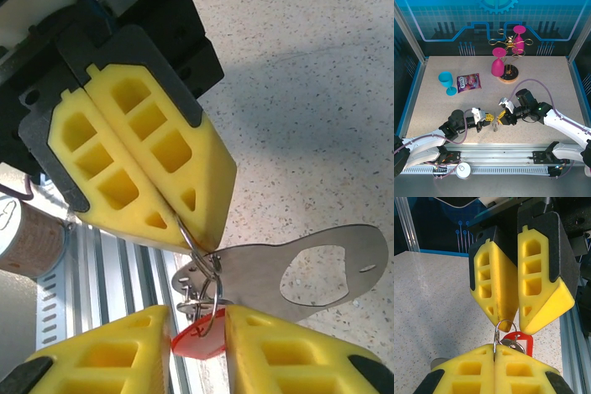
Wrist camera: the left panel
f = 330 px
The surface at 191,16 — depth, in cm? roughly 13.5 centimetres
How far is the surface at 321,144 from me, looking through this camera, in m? roughly 0.293 metres
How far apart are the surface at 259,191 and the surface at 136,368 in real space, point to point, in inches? roughly 9.9 inches
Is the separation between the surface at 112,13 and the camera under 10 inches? yes
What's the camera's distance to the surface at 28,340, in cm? roughly 33.2 centimetres
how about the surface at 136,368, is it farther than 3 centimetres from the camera yes
